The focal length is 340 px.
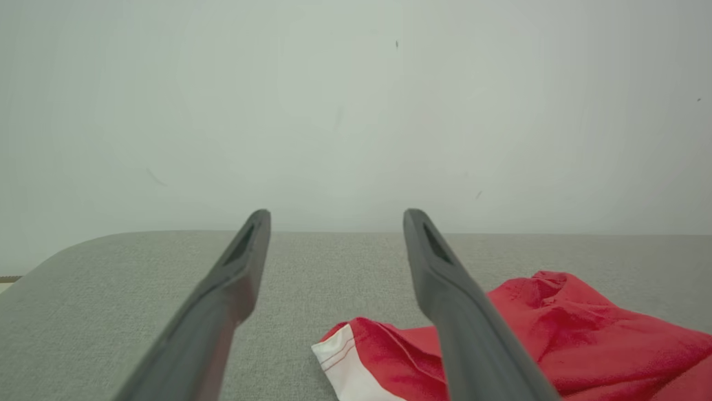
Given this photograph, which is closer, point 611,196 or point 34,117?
point 34,117

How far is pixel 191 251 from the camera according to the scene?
366 mm

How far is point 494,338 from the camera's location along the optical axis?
65 millimetres

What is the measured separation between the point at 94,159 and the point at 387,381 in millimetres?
557

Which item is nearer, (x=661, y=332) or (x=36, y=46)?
(x=661, y=332)

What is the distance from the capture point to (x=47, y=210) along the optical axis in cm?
52.6

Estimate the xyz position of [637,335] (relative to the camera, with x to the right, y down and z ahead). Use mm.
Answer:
(181, 87, 223)

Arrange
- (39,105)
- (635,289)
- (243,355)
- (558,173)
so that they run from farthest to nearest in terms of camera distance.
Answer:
(558,173) > (39,105) > (635,289) > (243,355)

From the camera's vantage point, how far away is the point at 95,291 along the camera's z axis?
0.30 m

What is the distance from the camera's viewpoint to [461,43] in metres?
0.50

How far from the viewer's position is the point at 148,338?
0.817ft

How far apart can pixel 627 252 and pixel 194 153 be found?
2.021ft

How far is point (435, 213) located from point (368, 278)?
1.001ft

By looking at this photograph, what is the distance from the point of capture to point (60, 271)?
1.091 ft

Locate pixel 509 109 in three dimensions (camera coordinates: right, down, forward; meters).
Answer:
(0.245, -0.146, 0.545)

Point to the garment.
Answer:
(616, 355)

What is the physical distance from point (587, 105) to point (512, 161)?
0.15 metres

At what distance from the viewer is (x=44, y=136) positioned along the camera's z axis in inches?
18.99
